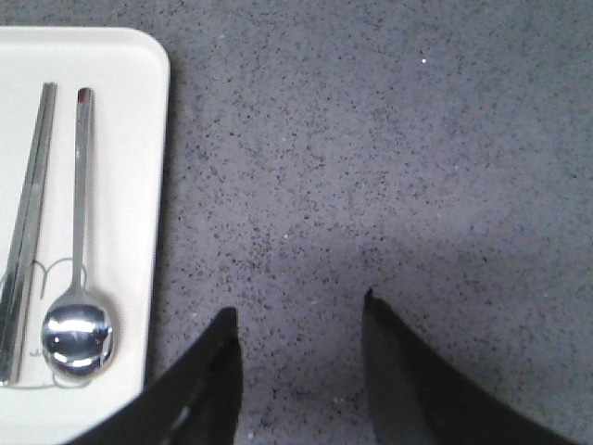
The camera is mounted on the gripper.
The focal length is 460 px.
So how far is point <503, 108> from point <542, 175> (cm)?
Around 5.4 centimetres, point to point.
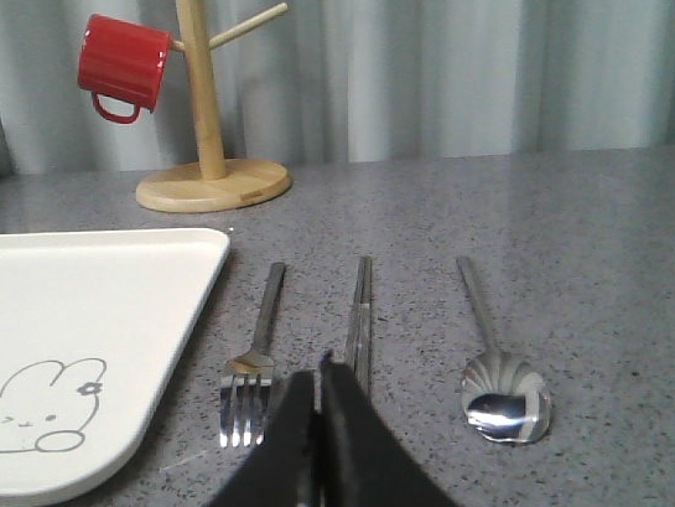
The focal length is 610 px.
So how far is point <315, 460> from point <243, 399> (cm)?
Around 18.8 centimetres, point to point.
